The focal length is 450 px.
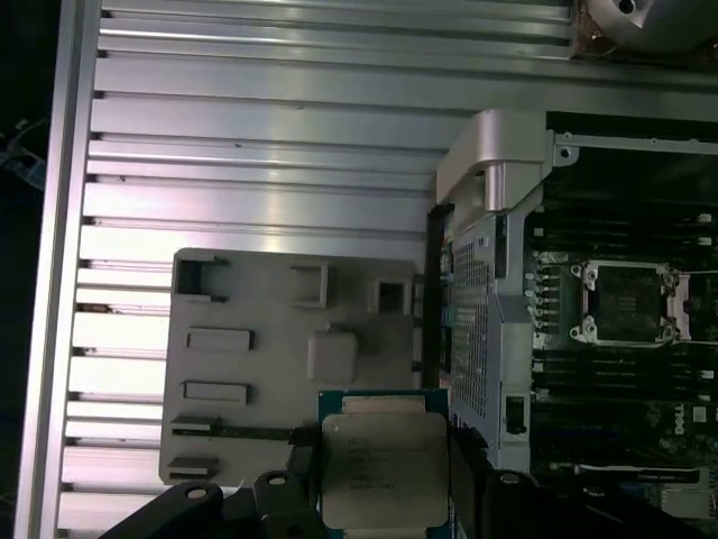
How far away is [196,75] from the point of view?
0.414 meters

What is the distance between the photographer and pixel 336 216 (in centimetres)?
40.9

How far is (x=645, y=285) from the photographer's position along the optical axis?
0.392 metres

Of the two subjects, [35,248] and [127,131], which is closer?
[127,131]

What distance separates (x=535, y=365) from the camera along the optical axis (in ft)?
1.217

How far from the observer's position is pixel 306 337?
39.5 cm

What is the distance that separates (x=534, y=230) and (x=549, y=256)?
3.2 cm

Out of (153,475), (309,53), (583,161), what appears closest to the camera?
(583,161)

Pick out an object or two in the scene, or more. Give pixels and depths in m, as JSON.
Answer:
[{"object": "socket", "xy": [628, 304], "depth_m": 0.391}, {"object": "grey fixture plate", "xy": [282, 338], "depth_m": 0.395}, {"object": "cpu", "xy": [381, 469], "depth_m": 0.143}]

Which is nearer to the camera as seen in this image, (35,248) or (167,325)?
(167,325)

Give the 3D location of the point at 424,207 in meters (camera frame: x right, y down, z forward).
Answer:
(0.061, -0.063, 0.412)

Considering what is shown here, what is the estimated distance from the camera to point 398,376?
0.397m

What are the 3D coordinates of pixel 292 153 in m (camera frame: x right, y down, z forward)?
(-0.062, -0.113, 0.412)

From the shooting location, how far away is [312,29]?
1.380 ft

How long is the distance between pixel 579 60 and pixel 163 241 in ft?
1.422

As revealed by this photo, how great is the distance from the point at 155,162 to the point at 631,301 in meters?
0.451

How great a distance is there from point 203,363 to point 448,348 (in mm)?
212

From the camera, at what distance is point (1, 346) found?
118.5cm
